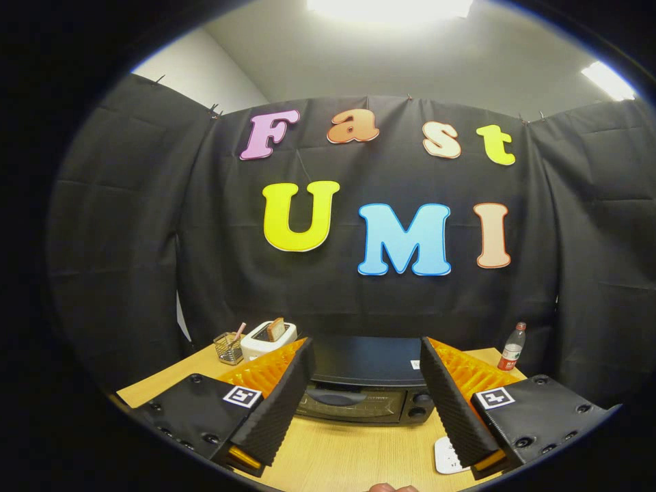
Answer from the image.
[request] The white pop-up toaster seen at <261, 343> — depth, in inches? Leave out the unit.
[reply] 20.5
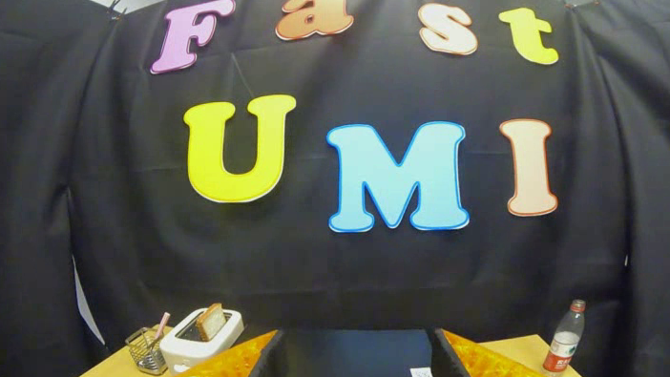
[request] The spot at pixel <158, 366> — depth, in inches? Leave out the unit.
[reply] 18.6
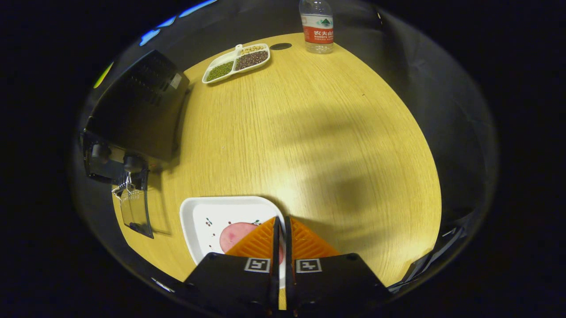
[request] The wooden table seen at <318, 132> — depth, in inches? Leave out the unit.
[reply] 6.5
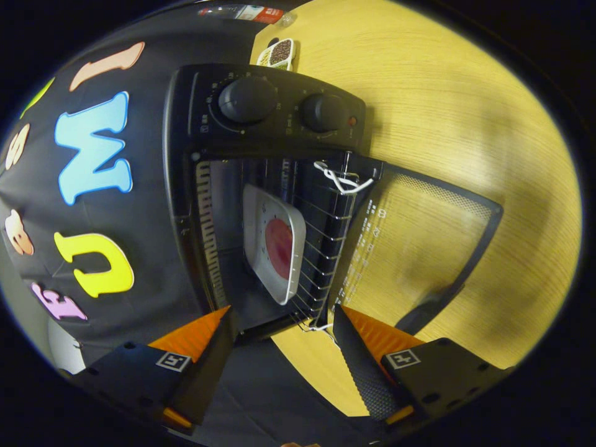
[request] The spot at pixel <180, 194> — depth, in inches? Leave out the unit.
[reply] 4.6
